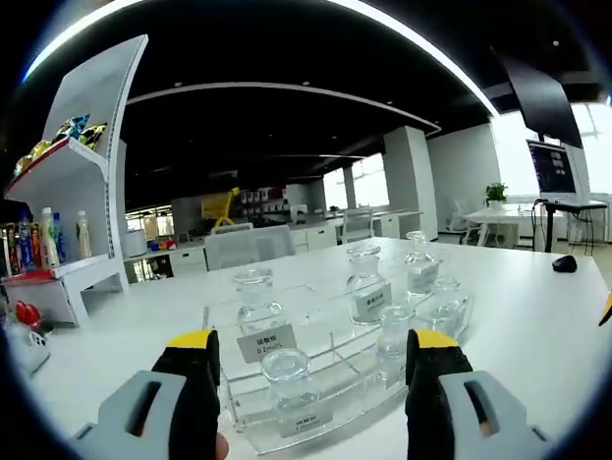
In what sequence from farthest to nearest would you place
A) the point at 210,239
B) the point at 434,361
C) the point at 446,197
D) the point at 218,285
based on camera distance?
1. the point at 446,197
2. the point at 210,239
3. the point at 218,285
4. the point at 434,361

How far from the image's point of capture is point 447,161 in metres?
3.81

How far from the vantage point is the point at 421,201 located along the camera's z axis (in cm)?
353.3

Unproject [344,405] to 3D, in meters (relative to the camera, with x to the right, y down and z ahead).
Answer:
(0.033, 0.157, 0.134)

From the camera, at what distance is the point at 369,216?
260.2cm

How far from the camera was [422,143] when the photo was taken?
3.58 meters

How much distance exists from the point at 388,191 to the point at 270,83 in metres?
3.17

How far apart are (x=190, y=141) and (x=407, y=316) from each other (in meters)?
4.34

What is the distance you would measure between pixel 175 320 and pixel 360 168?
17.931 feet

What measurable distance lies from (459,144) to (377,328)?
5.11 meters

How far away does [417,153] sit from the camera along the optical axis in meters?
3.51

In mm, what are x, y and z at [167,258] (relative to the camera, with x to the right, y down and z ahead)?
(-1587, 326, 1978)

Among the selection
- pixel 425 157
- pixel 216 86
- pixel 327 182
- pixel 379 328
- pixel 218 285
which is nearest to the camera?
pixel 379 328

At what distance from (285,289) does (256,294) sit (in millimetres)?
397

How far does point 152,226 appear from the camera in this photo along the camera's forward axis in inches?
163.97

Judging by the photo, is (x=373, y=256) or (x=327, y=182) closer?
(x=373, y=256)

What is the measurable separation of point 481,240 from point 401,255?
64.28 inches

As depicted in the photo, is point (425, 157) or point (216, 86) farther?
point (425, 157)

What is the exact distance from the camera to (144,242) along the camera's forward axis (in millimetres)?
1878

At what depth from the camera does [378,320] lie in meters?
0.20

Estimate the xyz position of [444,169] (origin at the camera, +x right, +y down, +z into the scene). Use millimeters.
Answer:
(3215, -1423, 3913)

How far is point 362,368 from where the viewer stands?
0.17 meters

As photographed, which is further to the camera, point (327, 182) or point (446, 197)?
point (327, 182)
